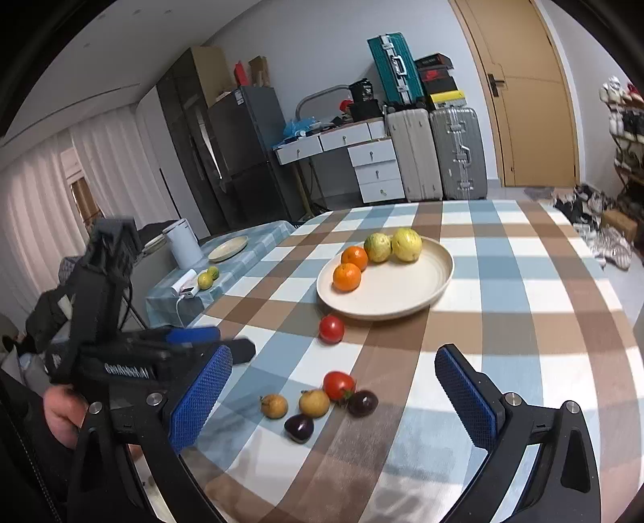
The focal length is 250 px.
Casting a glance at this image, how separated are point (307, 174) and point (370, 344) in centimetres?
238.2

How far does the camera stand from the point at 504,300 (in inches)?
9.92

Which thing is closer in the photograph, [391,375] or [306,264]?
[391,375]

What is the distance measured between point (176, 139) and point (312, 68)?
1.835 meters

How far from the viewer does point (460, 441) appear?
0.145m

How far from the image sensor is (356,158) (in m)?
1.833

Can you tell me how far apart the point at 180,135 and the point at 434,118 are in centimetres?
275.8

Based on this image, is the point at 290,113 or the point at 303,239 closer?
the point at 303,239

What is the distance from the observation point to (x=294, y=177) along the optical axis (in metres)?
2.264

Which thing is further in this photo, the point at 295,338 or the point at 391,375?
the point at 295,338

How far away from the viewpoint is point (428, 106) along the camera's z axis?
1437mm

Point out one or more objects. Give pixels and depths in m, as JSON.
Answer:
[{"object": "tomato", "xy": [338, 385], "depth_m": 0.208}, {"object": "side table", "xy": [226, 274], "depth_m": 0.809}, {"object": "cream plate", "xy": [411, 290], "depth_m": 0.324}, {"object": "white kettle", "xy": [183, 243], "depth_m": 1.028}]

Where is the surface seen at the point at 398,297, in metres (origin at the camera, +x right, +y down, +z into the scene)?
(0.087, 0.026, 0.320)

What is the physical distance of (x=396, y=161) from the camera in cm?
172.3

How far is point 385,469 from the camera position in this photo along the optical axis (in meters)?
0.147

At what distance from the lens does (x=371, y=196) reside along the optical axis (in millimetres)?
1996

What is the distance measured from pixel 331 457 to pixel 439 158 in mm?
1936

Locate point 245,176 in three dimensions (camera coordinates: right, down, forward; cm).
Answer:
(-87.7, -101.3, 221.5)
